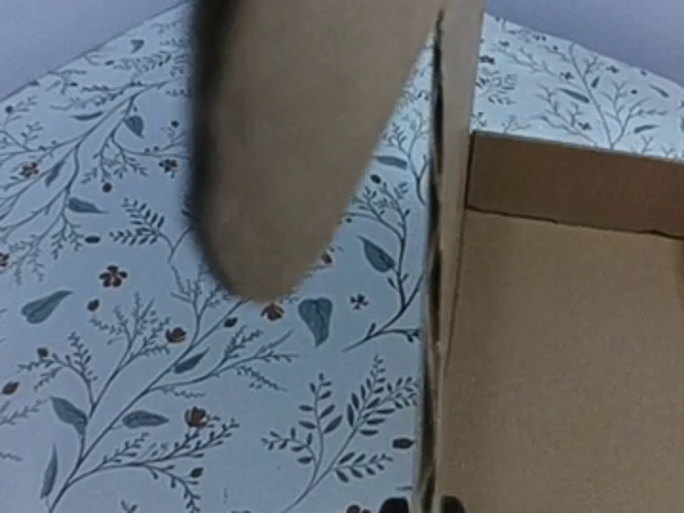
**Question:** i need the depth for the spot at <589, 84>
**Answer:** 56.7 centimetres

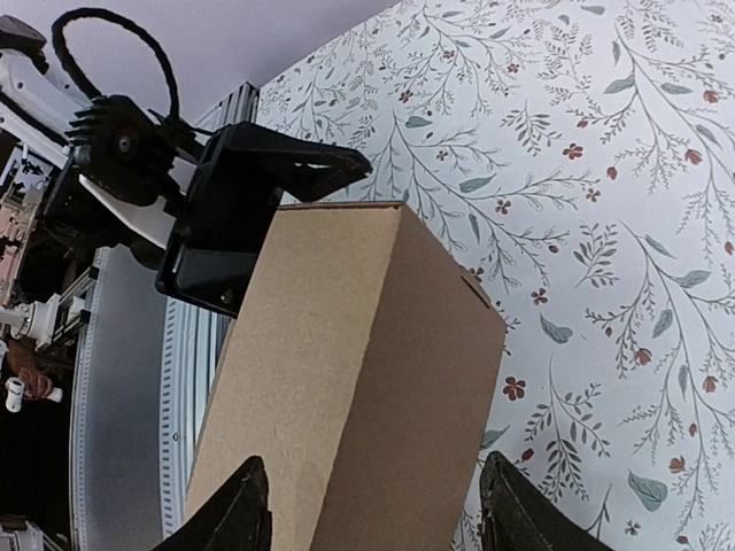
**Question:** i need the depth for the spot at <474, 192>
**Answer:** 32.6 centimetres

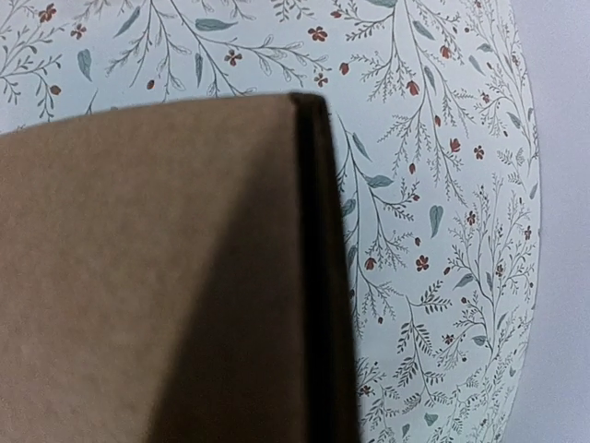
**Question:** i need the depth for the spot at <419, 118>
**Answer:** 27.8 centimetres

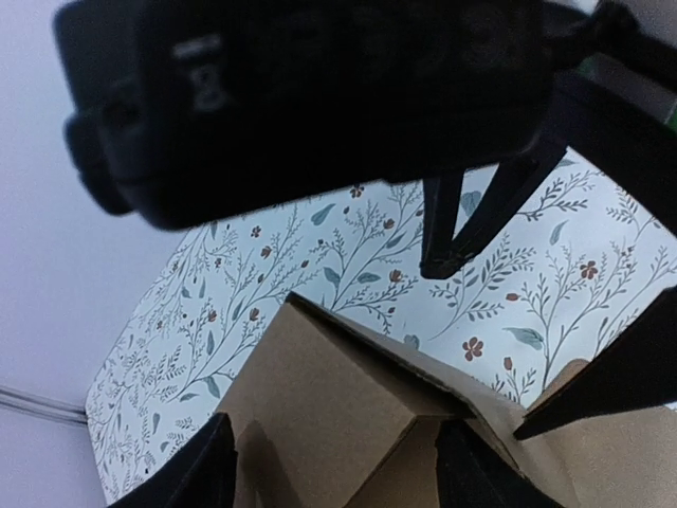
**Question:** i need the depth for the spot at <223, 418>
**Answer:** 8.8 centimetres

